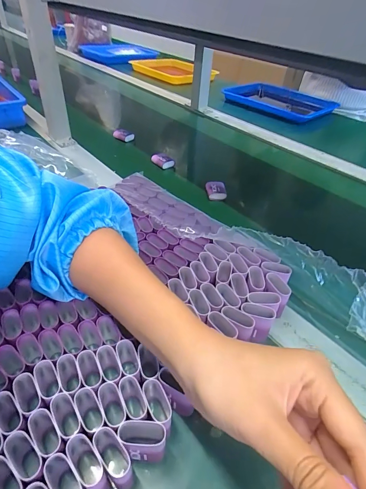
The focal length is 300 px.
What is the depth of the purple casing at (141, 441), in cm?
23.0
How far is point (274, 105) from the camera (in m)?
0.994
